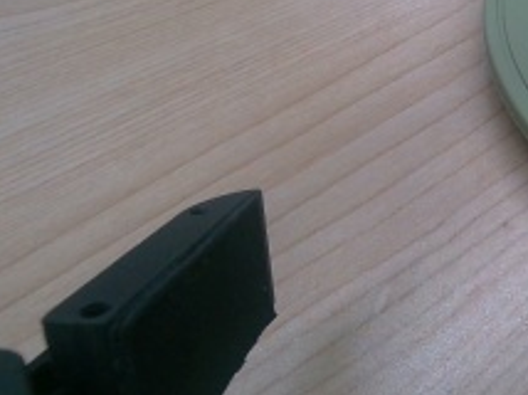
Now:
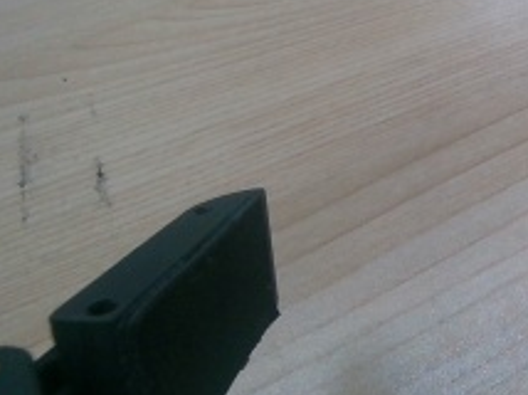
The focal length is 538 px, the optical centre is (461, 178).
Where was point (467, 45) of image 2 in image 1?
[186, 70]
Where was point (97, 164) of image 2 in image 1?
out of view
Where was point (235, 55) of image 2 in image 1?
out of view
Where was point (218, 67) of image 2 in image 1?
out of view
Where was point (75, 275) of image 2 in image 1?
out of view
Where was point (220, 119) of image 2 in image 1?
out of view
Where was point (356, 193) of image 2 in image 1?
[29, 258]
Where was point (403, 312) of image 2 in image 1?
out of view
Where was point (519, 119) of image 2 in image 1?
[231, 148]
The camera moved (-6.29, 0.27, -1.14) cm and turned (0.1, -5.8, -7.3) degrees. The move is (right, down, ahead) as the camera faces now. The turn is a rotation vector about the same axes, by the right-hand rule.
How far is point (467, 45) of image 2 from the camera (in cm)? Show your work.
Same point in image 1: (186, 70)
Lens distortion: small
With the camera's turn undone = (186, 70) rotated by (-0.1, 5.8, 7.3) degrees = (266, 46)
Shift in x = 266 - 467 = -201 px
Pixels from centre = 266 - 461 = -195 px
Depth = (focal length * move right - pixels from centre * move ahead) / shift = (538 * (-6.29) - (-195) * (-1.14)) / (-201) = (-3384.02 - 222.3) / (-201) = -3606.32 / (-201) = 17.9 cm
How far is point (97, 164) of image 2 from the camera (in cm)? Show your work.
Same point in image 1: out of view, so can't triangulate
Depth ~ 15.7 cm
